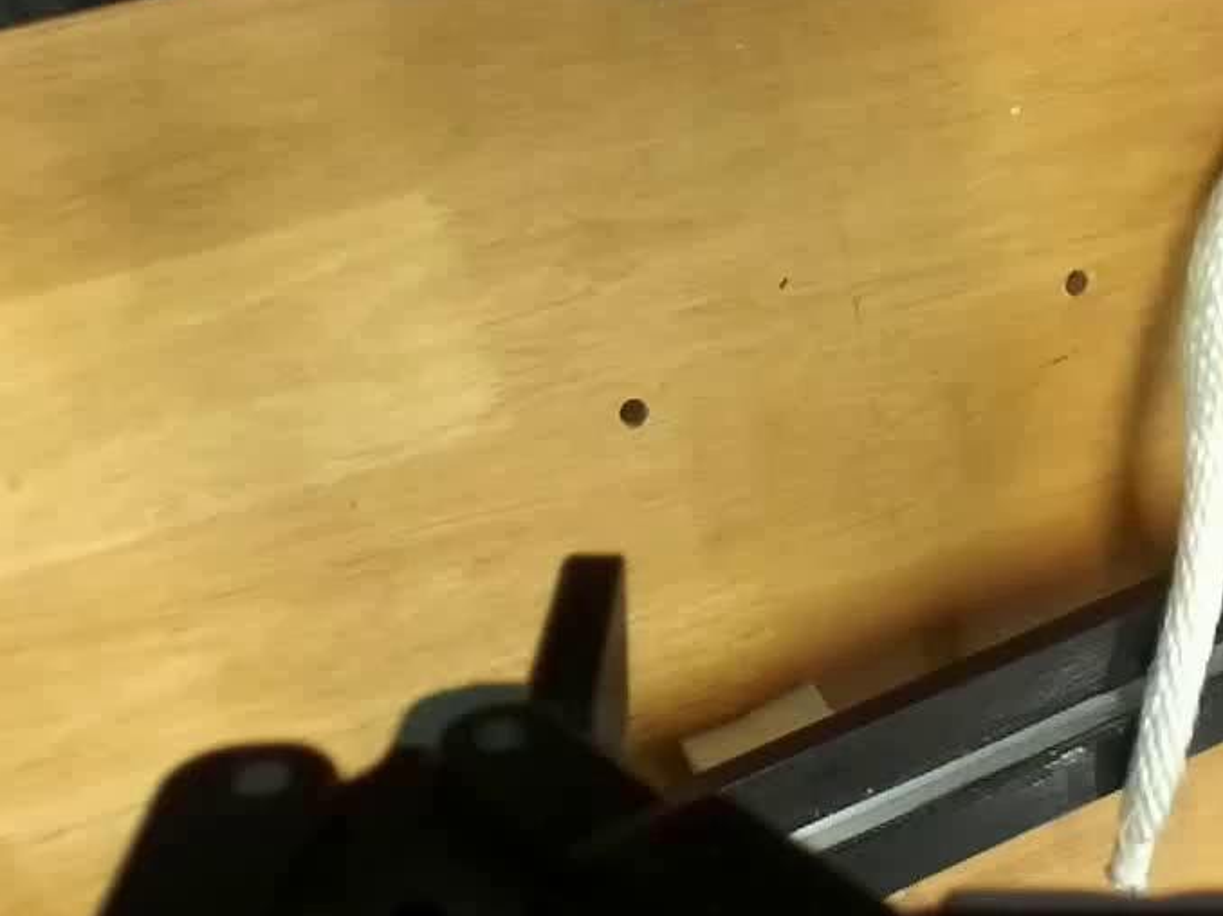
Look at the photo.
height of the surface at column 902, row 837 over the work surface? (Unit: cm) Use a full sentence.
The surface at column 902, row 837 is 5.6 centimetres above the work surface.
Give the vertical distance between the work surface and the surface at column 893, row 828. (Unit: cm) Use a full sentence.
Relative to the work surface, the height of the surface at column 893, row 828 is 5.6 centimetres.
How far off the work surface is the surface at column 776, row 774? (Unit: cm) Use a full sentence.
The surface at column 776, row 774 is 5.7 centimetres above the work surface.
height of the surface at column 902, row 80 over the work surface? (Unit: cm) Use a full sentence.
The surface at column 902, row 80 is 0.0 centimetres above the work surface.
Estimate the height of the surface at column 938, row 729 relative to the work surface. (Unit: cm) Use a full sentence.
Measured up from the work surface, the surface at column 938, row 729 is at 5.7 centimetres.
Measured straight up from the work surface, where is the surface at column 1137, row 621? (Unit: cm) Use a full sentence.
Measured up from the work surface, the surface at column 1137, row 621 is at 5.5 centimetres.
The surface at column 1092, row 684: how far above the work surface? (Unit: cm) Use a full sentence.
Relative to the work surface, the height of the surface at column 1092, row 684 is 5.6 centimetres.
